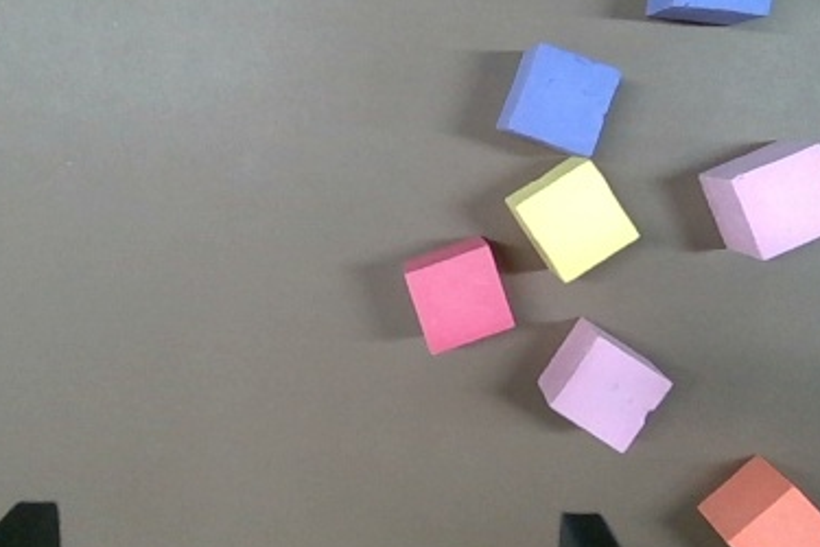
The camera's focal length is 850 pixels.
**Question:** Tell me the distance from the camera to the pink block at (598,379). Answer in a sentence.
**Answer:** From the look of it, the pink block at (598,379) is 0.578 m from the camera.

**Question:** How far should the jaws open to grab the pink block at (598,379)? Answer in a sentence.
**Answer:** The estimated width of the pink block at (598,379) is 0.072 m.

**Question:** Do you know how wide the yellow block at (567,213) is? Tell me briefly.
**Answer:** The yellow block at (567,213) is roughly 0.061 m across.

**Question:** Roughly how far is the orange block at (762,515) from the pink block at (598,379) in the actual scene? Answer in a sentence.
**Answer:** As the crow flies, the orange block at (762,515) to the pink block at (598,379) is 0.151 m.

